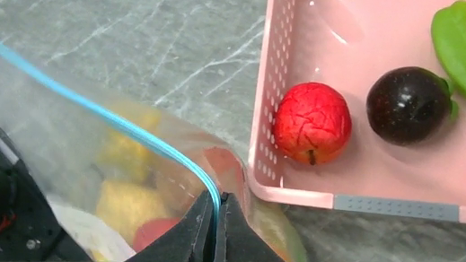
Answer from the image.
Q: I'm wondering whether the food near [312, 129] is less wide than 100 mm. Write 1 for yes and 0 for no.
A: 1
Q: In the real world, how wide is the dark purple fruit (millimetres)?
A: 63
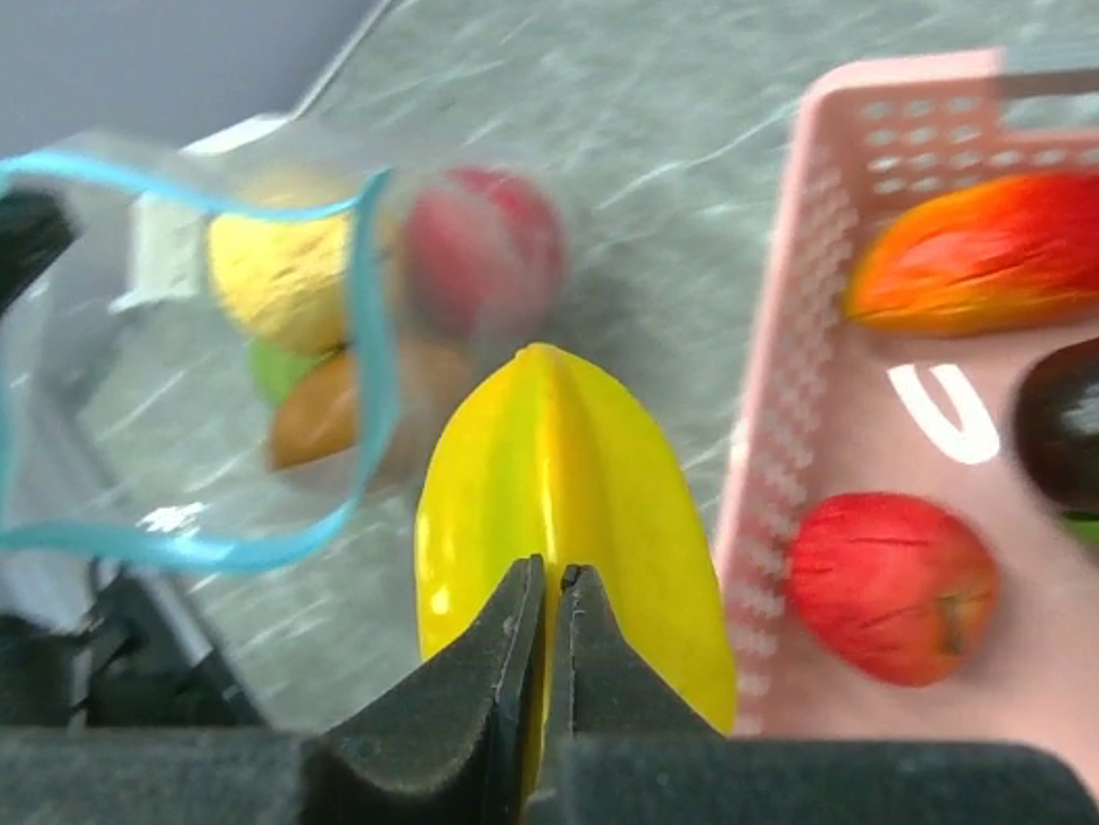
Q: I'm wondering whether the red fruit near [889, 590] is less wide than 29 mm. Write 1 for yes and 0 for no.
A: 0
